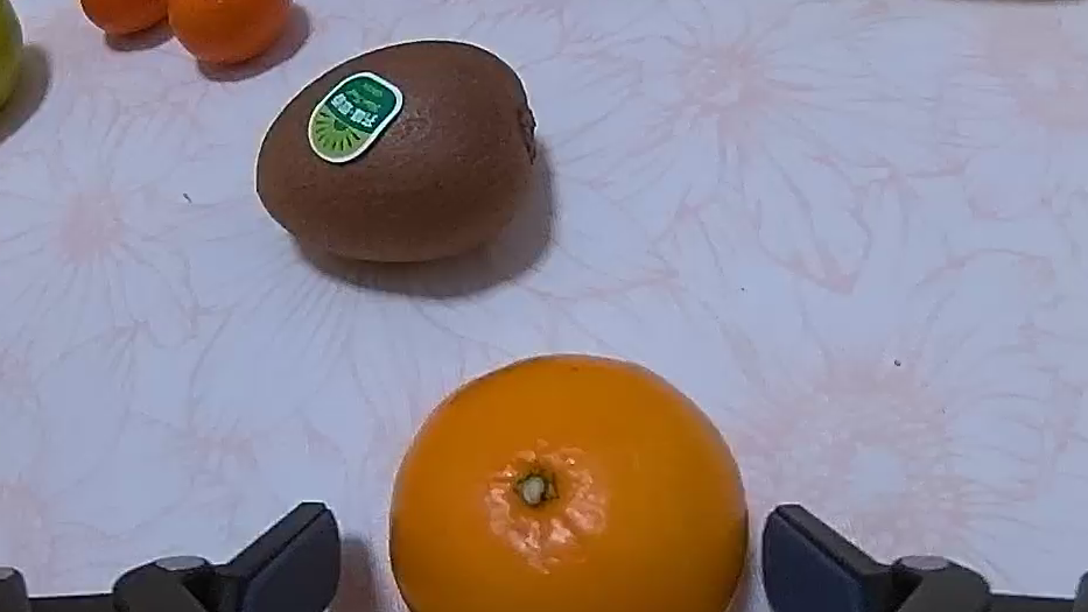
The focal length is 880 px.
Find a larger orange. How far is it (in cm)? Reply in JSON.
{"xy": [568, 508], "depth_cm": 11.1}
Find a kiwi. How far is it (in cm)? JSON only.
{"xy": [400, 155], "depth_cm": 16.9}
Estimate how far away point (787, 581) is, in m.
0.123
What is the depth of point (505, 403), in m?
0.122
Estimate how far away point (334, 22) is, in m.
0.247
